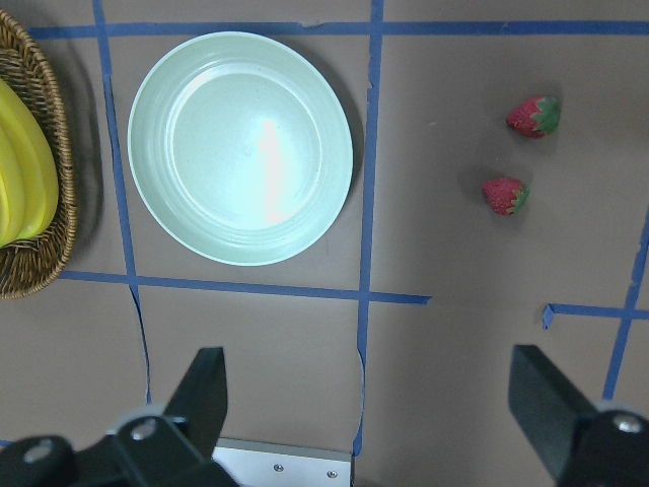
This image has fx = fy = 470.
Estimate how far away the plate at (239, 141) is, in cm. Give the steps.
Actual span ≈ 19.6 cm
Edge pixels: (240, 32), (240, 264)
Span in the image = 264 - 32 = 232 px
Depth = focal length × actual span / span in the image = 470 × 19.6 / 232 = 39.7 cm
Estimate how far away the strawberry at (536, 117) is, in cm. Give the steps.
Actual span ≈ 3.8 cm
Edge pixels: (507, 117), (559, 117)
Span in the image = 559 - 507 = 52 px
Depth = focal length × actual span / span in the image = 470 × 3.8 / 52 = 34.3 cm
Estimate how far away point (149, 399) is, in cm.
53.2
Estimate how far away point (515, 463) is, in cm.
49.3
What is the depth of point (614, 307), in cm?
42.5
